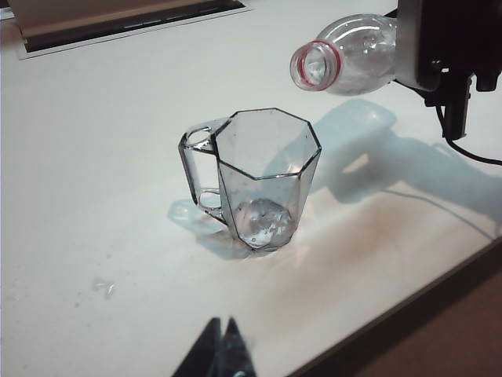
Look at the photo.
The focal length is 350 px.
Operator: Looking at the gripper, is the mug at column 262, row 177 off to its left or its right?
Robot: Right
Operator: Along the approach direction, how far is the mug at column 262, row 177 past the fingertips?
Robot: ~15.2 centimetres
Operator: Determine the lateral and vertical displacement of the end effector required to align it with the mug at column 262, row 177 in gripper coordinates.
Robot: Right 1.1 centimetres / down 3.2 centimetres
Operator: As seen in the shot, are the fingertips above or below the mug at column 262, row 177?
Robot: Below
